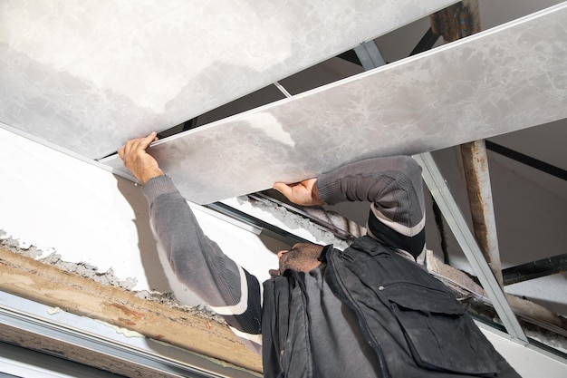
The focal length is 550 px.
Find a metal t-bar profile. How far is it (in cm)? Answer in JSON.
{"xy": [468, 245], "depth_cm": 169.7}
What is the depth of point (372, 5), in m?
1.109
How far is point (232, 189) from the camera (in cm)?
158.9
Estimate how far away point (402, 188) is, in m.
1.378
